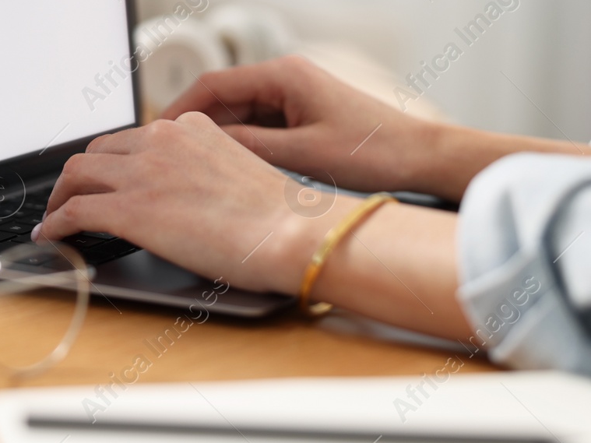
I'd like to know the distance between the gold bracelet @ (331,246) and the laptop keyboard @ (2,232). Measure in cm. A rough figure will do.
Estimated: 17 cm.

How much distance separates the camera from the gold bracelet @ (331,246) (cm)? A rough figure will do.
Looks like 66 cm.

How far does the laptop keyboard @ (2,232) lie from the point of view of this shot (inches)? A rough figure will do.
Somewhere near 30 in.

